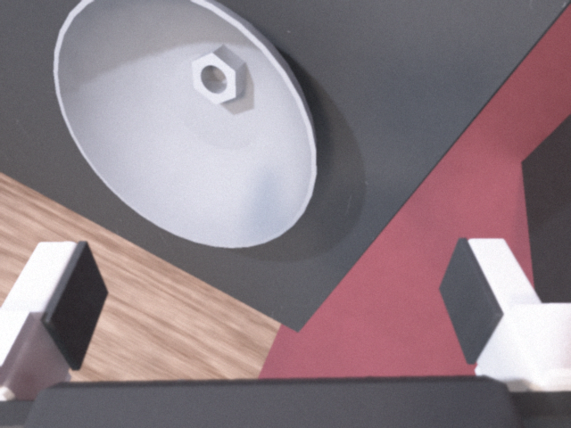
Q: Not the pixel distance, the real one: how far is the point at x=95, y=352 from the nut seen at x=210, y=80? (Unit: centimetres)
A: 53.8 cm
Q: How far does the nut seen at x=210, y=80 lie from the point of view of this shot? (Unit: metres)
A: 0.300 m
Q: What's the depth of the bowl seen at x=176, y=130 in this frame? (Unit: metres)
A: 0.351 m
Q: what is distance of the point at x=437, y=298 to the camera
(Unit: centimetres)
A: 136.6 cm
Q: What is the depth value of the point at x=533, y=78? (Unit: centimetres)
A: 87.0 cm
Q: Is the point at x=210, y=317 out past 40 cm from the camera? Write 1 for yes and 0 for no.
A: 1
